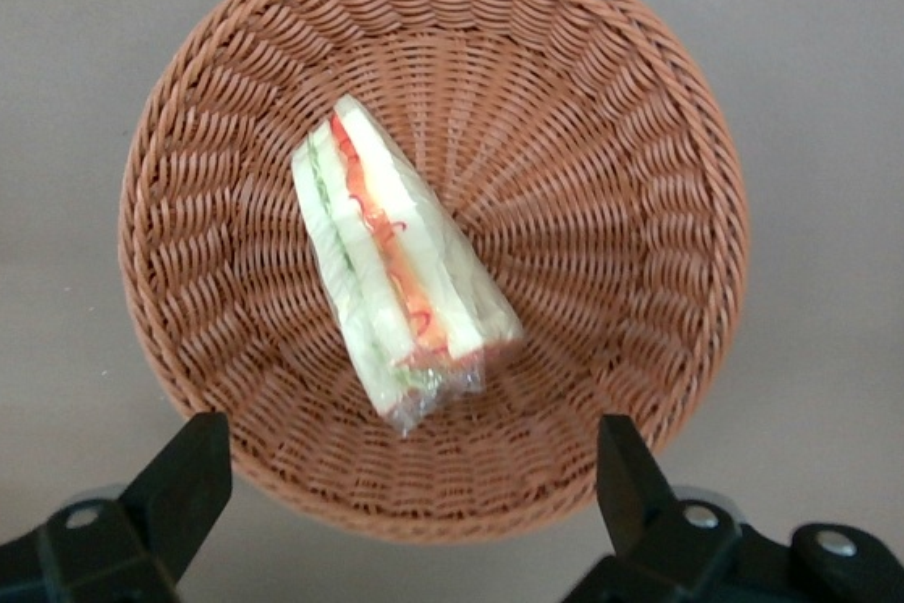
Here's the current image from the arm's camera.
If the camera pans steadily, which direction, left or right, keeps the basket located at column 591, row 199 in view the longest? Right.
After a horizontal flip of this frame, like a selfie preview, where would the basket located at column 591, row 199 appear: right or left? Left.
